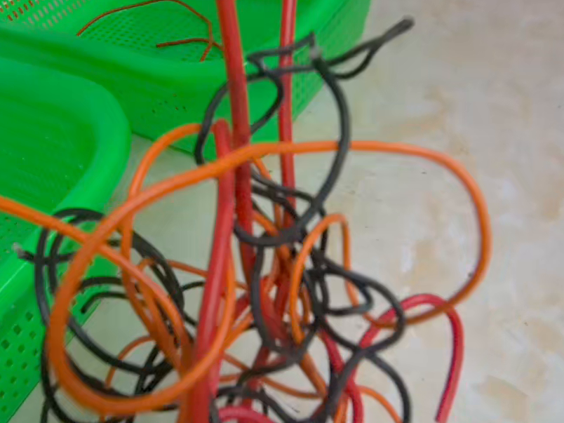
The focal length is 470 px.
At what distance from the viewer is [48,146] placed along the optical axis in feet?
0.90

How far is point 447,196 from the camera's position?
0.994ft

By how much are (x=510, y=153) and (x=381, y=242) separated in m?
0.10

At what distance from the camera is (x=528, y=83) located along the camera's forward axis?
0.36 m

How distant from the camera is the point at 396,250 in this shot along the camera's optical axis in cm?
28.0

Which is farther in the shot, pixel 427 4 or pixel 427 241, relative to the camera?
pixel 427 4

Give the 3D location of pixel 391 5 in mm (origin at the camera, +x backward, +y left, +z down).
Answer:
(-453, -95, -176)

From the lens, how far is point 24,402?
0.762ft

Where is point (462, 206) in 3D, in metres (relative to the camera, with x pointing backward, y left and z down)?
(-0.297, -0.101, -0.003)

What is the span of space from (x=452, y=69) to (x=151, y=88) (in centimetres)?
23.3

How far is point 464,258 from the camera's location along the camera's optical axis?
0.27 meters

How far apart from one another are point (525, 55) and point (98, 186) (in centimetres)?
33.6

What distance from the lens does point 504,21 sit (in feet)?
1.37

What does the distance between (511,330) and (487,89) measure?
7.18 inches

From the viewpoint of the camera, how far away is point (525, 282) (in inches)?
10.35
